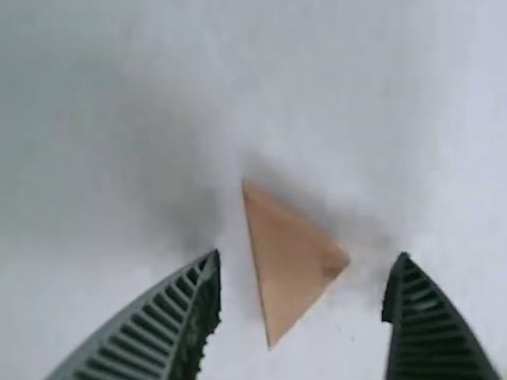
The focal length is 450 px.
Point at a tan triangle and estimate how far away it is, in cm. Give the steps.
Position in the image: (292, 258)
Opposite edges: (255, 265), (341, 250)
Apparent size = sqrt((341 - 255)^2 + (265 - 250)^2) = 87 px
Actual size ≈ 2.5 cm
Distance = focal length * actual size / apparent size = 450 * 2.5 / 87 = 12.9 cm
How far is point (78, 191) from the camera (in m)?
0.127
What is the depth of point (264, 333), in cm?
14.0
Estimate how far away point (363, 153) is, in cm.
12.1
